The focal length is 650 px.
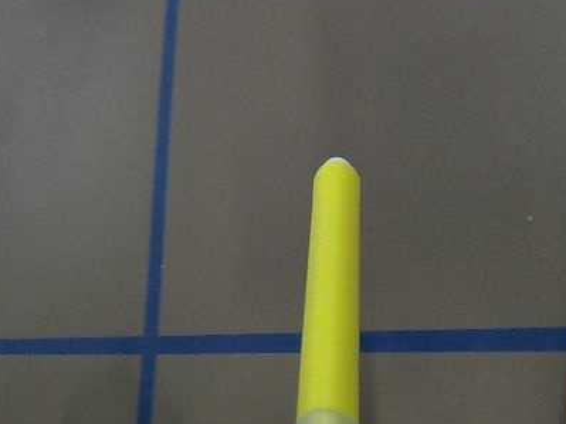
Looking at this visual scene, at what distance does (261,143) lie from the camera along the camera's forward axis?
1.200ft

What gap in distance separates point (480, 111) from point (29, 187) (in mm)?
298

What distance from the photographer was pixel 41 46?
471mm

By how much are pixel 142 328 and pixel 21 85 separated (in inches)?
8.55

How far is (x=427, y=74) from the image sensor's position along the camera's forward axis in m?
0.331

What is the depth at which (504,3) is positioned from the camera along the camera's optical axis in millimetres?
323

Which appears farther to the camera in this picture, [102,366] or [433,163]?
[102,366]

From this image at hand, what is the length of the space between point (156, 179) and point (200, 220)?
0.145ft

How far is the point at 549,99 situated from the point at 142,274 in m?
0.235

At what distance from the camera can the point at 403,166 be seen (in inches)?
12.81

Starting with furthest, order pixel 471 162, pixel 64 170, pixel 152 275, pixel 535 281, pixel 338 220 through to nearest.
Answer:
pixel 64 170, pixel 152 275, pixel 471 162, pixel 535 281, pixel 338 220

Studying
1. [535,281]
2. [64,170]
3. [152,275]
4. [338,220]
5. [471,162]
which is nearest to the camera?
[338,220]

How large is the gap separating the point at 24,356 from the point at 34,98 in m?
0.181

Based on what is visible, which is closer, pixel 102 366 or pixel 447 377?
pixel 447 377

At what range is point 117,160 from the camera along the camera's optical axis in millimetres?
412

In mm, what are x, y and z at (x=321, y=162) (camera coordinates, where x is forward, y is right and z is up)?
(346, 20, 26)

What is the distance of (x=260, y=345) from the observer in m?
0.337

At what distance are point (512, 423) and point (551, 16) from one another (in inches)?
7.32

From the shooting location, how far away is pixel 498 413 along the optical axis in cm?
28.0

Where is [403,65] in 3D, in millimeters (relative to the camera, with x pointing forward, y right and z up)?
(338, 62, 75)

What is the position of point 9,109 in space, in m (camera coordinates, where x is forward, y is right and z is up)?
(0.471, -0.199, 0.074)

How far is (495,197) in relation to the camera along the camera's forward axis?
30.2 centimetres

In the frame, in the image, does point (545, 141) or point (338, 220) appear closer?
point (338, 220)
